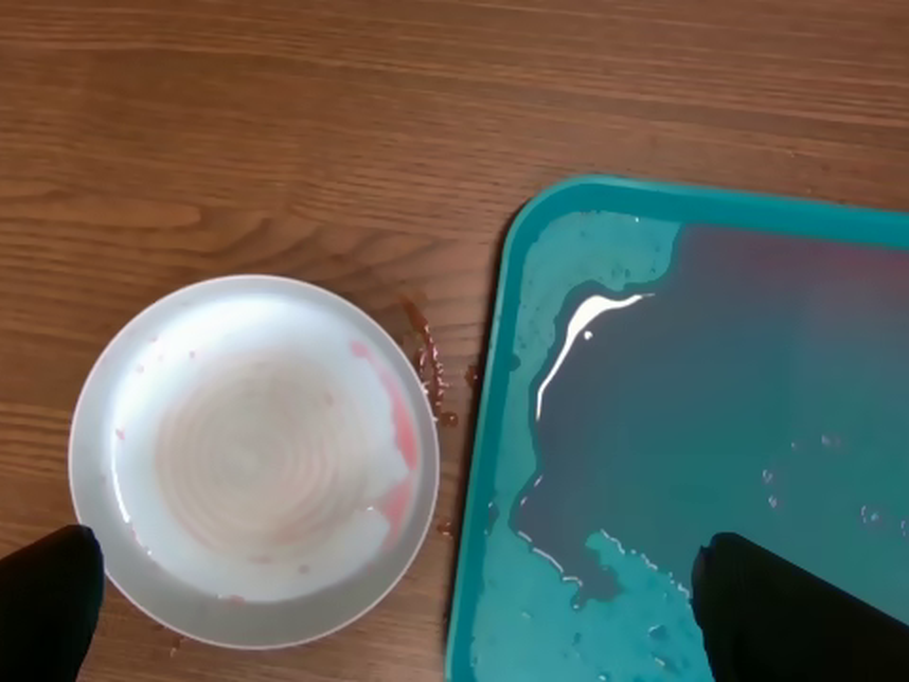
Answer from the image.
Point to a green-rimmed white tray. Green-rimmed white tray not found
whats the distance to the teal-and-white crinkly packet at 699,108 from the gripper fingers Not visible
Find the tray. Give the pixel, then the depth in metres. 701,285, 0.327 metres
